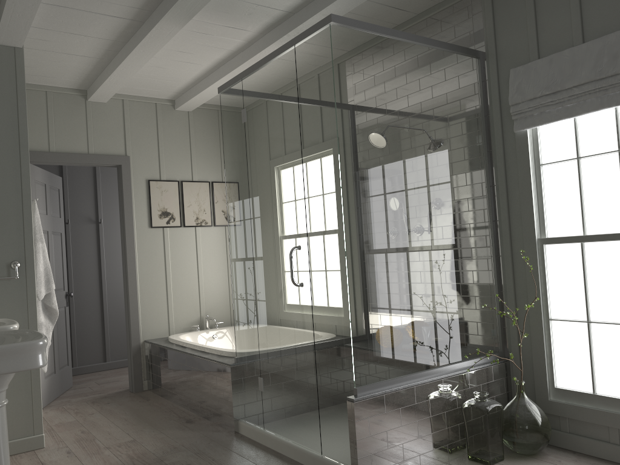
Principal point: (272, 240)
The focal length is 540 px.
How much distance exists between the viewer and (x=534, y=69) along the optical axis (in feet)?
9.87

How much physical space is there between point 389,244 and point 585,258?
3.48ft

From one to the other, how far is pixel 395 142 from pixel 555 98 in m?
0.90

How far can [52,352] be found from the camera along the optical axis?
16.0 ft

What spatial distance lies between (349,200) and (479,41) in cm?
153

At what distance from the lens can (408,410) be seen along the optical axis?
276cm

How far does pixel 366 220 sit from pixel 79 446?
2415 millimetres

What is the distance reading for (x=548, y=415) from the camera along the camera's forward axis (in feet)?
10.0

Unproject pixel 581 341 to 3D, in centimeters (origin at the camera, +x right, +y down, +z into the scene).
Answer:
(167, 54, 290)

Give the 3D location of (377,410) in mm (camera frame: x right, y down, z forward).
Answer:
(517, 836, 2643)

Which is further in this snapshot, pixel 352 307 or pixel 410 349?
pixel 410 349

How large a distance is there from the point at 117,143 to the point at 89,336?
232 centimetres

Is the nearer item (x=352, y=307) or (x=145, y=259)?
(x=352, y=307)

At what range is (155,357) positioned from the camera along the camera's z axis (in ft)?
15.7

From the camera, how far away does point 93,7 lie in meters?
3.32

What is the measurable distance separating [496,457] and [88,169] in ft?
16.5

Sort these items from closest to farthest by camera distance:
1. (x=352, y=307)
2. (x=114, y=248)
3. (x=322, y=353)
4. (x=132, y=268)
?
(x=352, y=307)
(x=322, y=353)
(x=132, y=268)
(x=114, y=248)

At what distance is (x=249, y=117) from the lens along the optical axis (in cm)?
338

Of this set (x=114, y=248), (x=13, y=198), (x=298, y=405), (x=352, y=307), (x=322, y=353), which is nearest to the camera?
(x=352, y=307)

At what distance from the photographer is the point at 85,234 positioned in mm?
6055

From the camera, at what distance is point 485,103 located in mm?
3312

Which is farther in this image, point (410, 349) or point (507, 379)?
point (507, 379)

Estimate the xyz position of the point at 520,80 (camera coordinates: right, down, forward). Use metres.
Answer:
(1.42, -0.92, 3.07)
